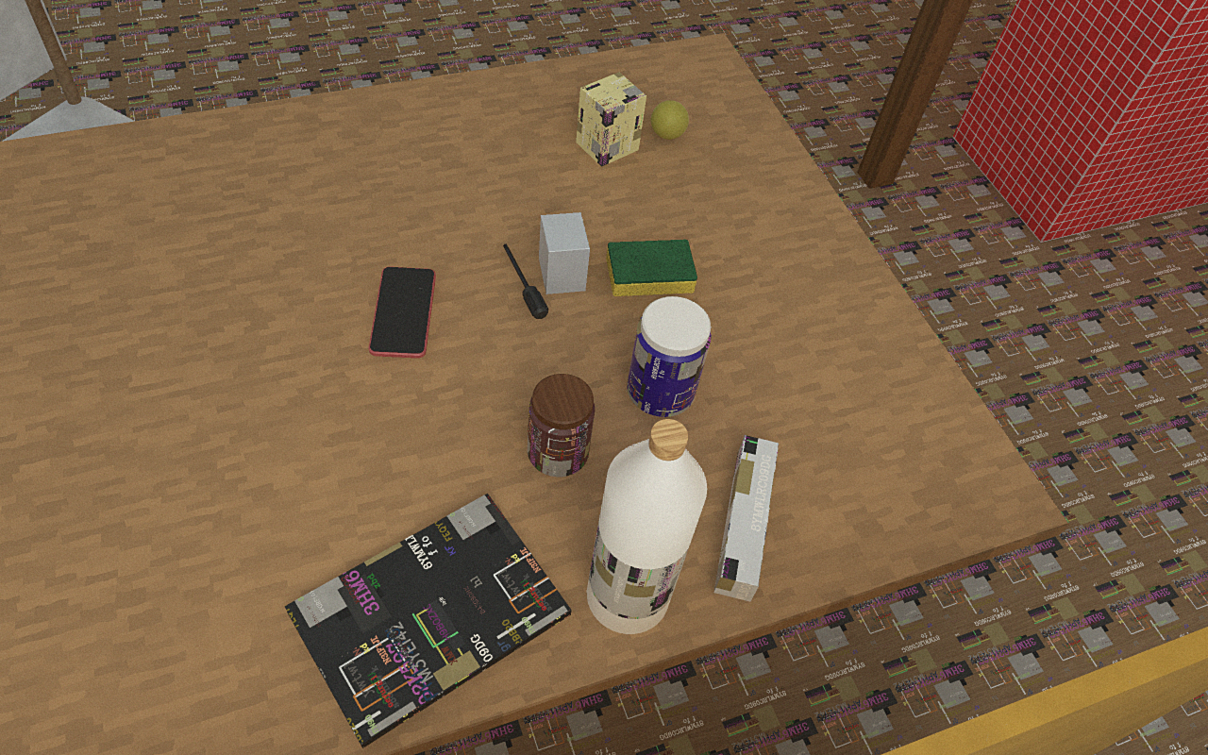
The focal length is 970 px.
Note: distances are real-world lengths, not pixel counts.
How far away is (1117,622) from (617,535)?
5.508 feet

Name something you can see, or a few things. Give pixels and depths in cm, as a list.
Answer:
- book (426,616): 98.1 cm
- phone (403,312): 121.7 cm

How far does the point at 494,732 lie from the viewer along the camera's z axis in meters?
1.827

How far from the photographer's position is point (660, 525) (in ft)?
2.674

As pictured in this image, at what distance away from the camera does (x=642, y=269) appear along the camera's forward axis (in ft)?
4.155

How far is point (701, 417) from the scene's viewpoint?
117.3 cm

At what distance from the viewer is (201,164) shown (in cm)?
135.2

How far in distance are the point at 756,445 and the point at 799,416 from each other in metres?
0.108

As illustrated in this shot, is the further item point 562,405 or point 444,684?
point 562,405

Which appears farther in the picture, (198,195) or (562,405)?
(198,195)

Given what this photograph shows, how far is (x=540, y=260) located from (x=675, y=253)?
0.179 m

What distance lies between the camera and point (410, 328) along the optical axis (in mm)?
1203

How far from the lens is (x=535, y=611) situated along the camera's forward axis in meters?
0.995

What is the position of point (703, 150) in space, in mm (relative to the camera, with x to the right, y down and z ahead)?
(150, -341, 1463)

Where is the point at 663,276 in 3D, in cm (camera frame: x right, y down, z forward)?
(7.8, -13.2, 126.3)

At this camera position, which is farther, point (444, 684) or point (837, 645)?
point (837, 645)

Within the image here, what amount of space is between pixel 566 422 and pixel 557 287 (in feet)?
0.958

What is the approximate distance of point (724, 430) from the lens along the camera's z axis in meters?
1.164
